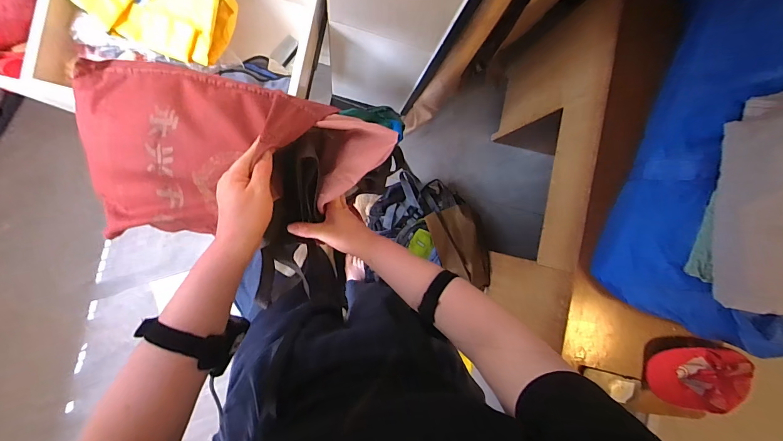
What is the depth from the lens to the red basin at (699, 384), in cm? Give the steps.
Edges: (644, 375), (752, 383)
True size across the line of sight ≈ 25.7 cm
Size in pixels = √((752 - 644)² + (383 - 375)²) = 108 px
Focal length ≈ 360 px
Distance from the camera = focal length · true size / size in pixels = 360 · 25.7 / 108 = 85.7 cm
